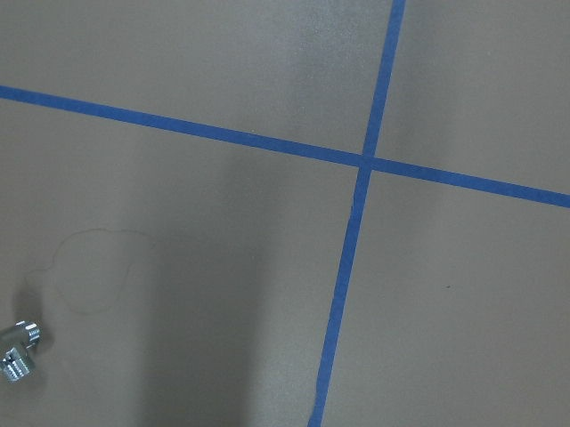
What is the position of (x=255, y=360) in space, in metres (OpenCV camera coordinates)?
(-0.024, 0.117, 0.324)

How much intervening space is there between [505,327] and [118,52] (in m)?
0.38

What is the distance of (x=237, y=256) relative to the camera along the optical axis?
12.83 inches

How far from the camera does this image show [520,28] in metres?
0.33

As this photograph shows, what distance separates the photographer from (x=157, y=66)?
33.0cm

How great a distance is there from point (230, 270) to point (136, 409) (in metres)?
0.13

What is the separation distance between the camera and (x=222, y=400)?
12.74 inches

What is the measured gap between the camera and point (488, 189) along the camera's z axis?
1.059 feet

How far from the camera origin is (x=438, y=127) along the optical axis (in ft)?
1.07

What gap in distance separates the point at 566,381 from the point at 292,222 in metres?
0.25

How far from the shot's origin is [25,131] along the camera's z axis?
331 mm

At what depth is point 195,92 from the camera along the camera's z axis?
32.9cm

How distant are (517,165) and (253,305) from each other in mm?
236

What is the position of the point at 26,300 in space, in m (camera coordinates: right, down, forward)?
(-0.207, 0.071, 0.328)

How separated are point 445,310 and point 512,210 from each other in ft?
0.31

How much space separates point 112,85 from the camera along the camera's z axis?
33.0cm

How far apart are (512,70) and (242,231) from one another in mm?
249

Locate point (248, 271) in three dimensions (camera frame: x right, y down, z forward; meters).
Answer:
(-0.029, 0.047, 0.325)
